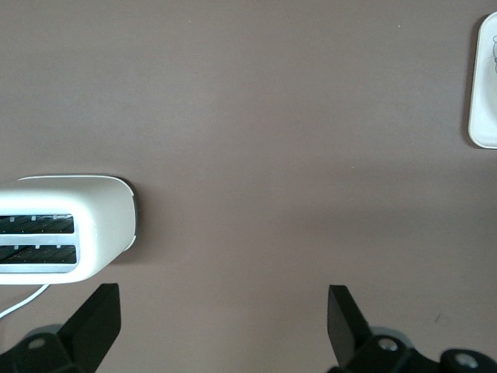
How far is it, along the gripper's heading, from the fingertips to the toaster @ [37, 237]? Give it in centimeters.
Around 31.8 cm.
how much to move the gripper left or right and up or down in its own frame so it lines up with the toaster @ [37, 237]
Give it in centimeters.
27.8 cm left / 5.6 cm down.
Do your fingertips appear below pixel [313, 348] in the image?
No.
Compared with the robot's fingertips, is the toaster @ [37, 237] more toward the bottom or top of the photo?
Top.
